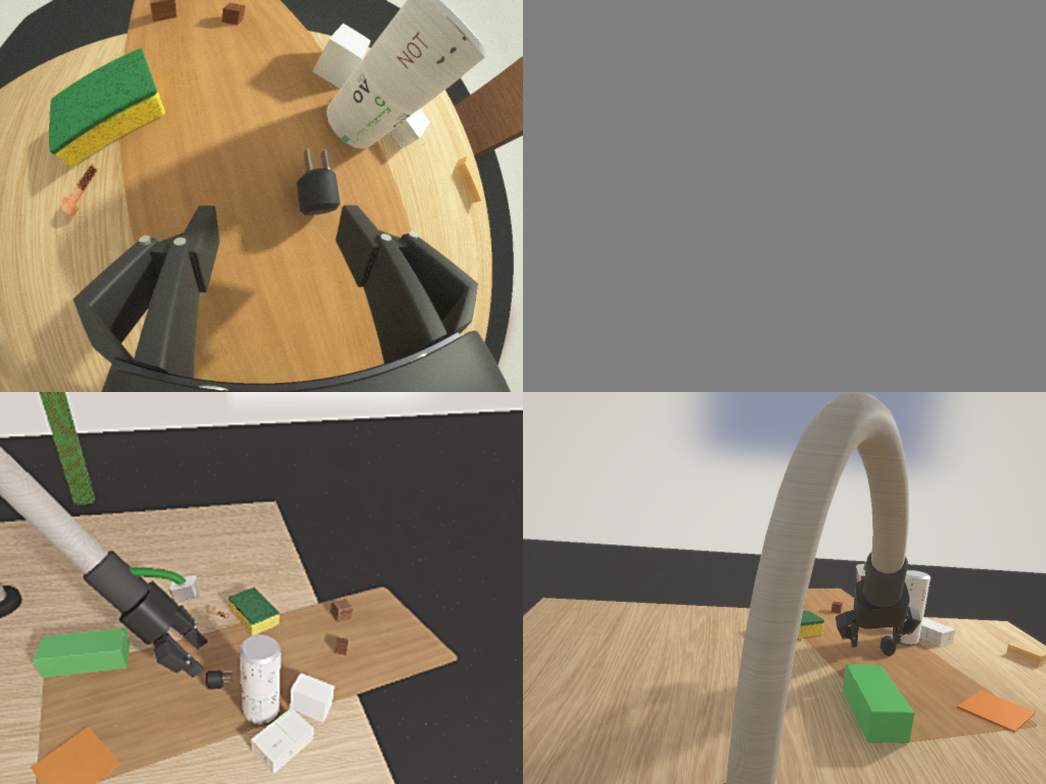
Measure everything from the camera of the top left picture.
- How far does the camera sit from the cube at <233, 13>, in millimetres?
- roughly 169 mm
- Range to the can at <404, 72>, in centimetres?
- roughly 8.2 cm
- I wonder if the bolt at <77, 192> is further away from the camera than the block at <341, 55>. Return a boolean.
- false
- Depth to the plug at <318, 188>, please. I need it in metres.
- roughly 0.118 m
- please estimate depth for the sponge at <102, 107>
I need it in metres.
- roughly 0.103 m
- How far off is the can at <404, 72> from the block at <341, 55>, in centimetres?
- roughly 8.8 cm
